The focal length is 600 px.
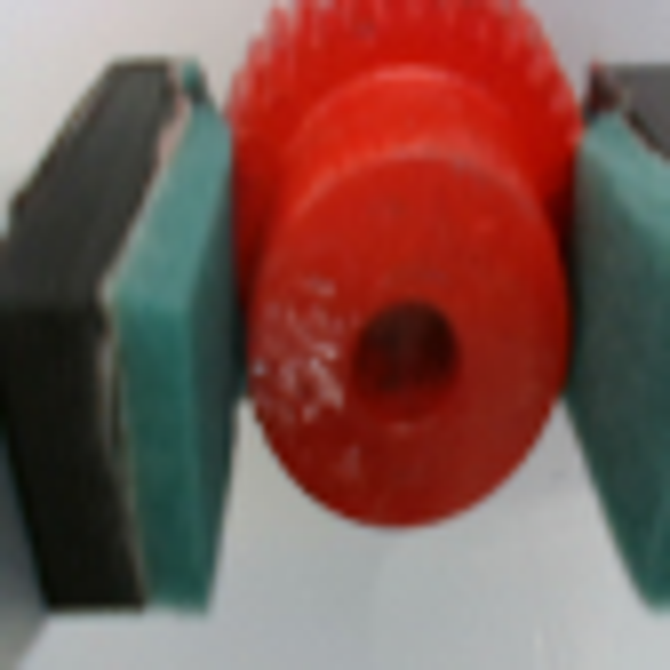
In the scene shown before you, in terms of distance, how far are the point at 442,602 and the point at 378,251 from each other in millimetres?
320

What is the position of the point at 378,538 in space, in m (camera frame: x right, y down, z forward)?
(0.023, 0.119, 0.342)

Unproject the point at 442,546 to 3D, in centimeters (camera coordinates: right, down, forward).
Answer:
(6.2, 12.6, 34.5)

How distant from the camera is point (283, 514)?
33.2 centimetres

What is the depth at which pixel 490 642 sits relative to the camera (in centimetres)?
37.9

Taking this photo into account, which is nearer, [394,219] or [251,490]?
[394,219]

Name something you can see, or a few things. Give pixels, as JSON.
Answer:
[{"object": "red gear", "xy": [378, 323]}]

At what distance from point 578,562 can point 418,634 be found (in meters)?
0.113

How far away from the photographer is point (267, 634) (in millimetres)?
364

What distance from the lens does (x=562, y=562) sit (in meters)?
0.354

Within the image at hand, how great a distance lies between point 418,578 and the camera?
0.352 m

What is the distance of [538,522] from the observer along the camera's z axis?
341 mm

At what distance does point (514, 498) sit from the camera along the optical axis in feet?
1.100

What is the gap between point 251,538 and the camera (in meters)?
0.337

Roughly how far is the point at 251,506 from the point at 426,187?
10.52 inches

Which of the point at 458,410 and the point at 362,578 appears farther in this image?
the point at 362,578
